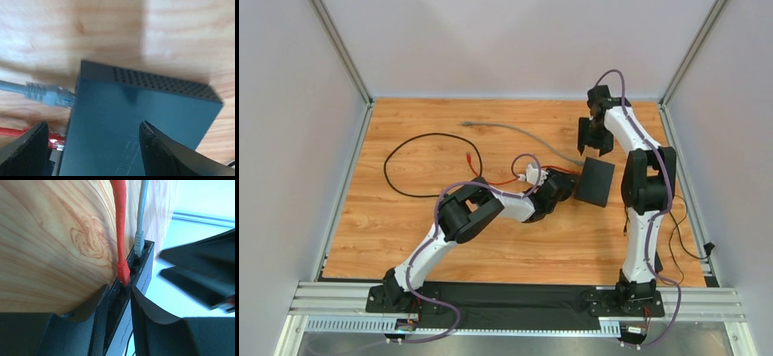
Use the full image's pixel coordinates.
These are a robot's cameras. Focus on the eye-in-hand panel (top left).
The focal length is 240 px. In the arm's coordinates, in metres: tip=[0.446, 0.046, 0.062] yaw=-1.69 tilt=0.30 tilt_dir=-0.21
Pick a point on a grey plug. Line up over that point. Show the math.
Grey plug: at (48, 94)
Where the gripper would land: (93, 110)
Error right in the image: about -0.030 m
Error up in the image: about 0.007 m
Image right, in the arm's axes = (cos(yaw), sin(yaw)) = (cos(-1.69), sin(-1.69)) = (-0.119, -0.993)
Image up, in the arm's axes = (-sin(yaw), cos(yaw)) = (0.993, -0.119)
Move = error right * image right + error up * image up = -0.030 * (-0.119, -0.993) + 0.007 * (0.993, -0.119) = (0.011, 0.029) m
Target = tip + move = (0.446, 0.046) + (0.011, 0.029) = (0.457, 0.075) m
Distance to move = sqrt(0.011^2 + 0.029^2) = 0.031 m
Lined up before the move (within 0.02 m)? 0.031 >= 0.02, so no
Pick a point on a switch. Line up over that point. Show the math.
Switch: at (131, 145)
Where the gripper would land: (93, 110)
Error right in the image: about 0.028 m
Error up in the image: about -0.034 m
Image right, in the arm's axes = (cos(yaw), sin(yaw)) = (cos(-1.69), sin(-1.69)) = (-0.119, -0.993)
Image up, in the arm's axes = (-sin(yaw), cos(yaw)) = (0.993, -0.119)
Move = error right * image right + error up * image up = 0.028 * (-0.119, -0.993) + (-0.034) * (0.993, -0.119) = (-0.037, -0.024) m
Target = tip + move = (0.446, 0.046) + (-0.037, -0.024) = (0.409, 0.022) m
Distance to move = sqrt((-0.037)^2 + (-0.024)^2) = 0.044 m
Lined up before the move (within 0.02 m)? 0.044 >= 0.02, so no
